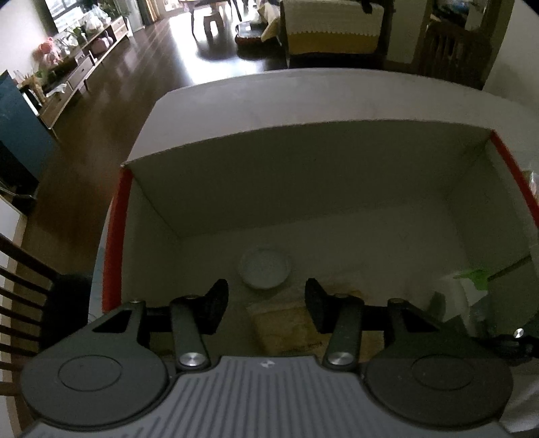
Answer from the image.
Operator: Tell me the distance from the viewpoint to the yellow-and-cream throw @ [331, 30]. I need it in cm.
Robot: 128.1 centimeters
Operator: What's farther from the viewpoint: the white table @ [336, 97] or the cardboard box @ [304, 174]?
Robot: The white table
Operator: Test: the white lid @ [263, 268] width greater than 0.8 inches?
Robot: Yes
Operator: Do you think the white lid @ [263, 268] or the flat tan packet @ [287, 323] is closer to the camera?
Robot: The flat tan packet
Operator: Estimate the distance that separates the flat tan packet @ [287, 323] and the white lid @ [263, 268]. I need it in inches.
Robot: 2.1 inches
